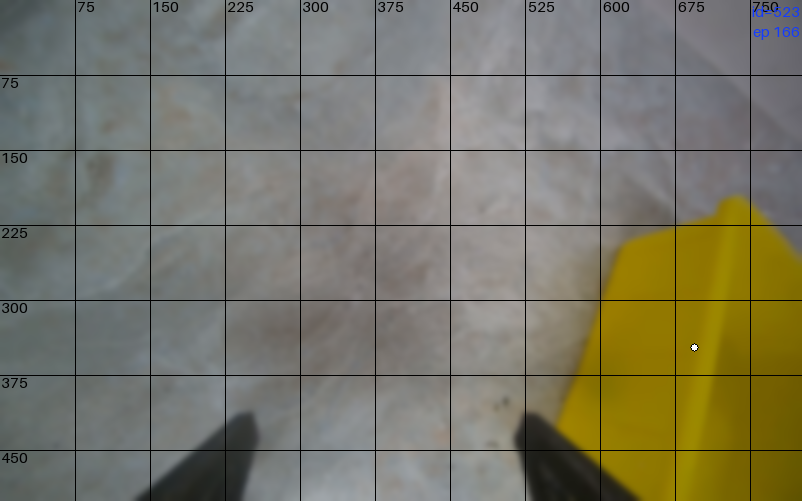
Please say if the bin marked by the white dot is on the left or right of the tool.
right

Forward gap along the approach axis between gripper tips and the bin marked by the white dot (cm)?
5.1

